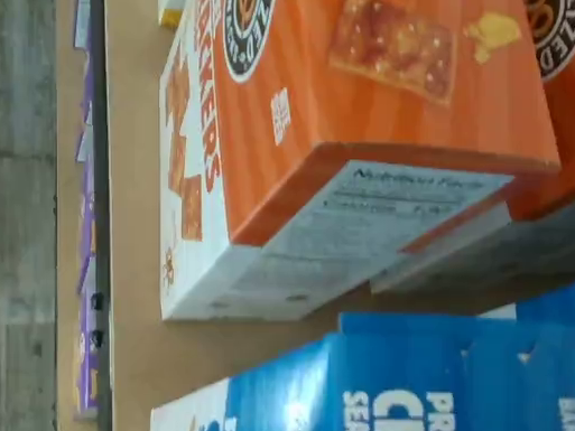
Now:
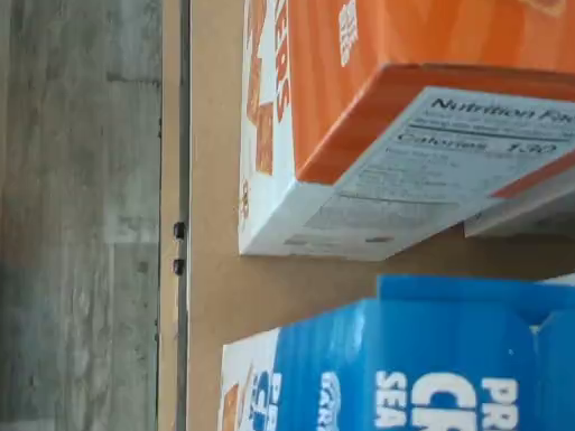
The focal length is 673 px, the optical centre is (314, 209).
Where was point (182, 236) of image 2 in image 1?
[100, 308]
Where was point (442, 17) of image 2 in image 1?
[360, 106]
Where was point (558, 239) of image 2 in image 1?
[452, 291]
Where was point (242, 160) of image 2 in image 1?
[164, 230]
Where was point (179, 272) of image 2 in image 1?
[99, 344]
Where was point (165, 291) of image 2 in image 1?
[63, 373]
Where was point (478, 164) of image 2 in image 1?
[388, 223]
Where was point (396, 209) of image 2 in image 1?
[316, 268]
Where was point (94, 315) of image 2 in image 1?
out of view
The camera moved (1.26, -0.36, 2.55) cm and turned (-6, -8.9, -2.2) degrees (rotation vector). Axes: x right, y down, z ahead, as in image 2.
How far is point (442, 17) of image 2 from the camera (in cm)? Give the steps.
Match in image 1: (360, 106)
Lens distortion: small
With the camera's turn undone = (360, 106) rotated by (6, 8.9, 2.2) degrees = (475, 33)
Shift in x = 475 - 442 = 33 px
Pixels from centre = 475 - 314 = 161 px
Depth = (focal length * move right - pixels from centre * move ahead) / shift = (673 * 1.26 - 161 * 2.55) / 33 = (847.98 - 410.55) / 33 = 437.43 / 33 = 13.3 cm
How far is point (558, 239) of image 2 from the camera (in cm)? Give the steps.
Match in image 1: (452, 291)
Lens distortion: small
With the camera's turn undone = (452, 291) rotated by (6, 8.9, 2.2) degrees = (562, 230)
Shift in y = 230 - 239 = -9 px, too small to triangulate
Depth by eye: about 35.9 cm
